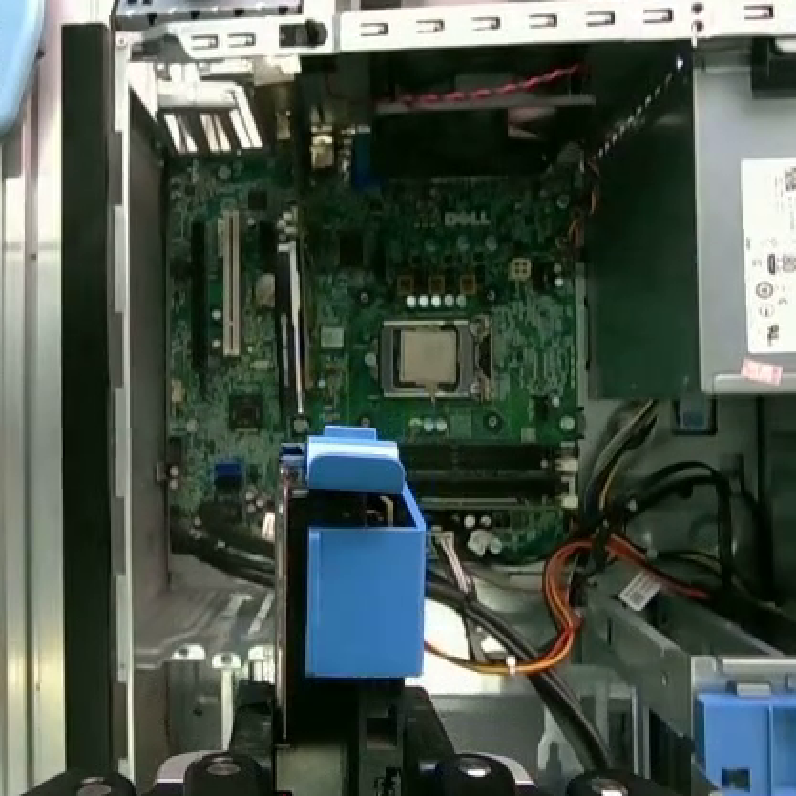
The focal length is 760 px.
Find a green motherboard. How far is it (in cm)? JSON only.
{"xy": [405, 310], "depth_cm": 44.8}
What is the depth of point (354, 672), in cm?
12.6
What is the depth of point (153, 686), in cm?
43.0
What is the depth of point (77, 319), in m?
0.305
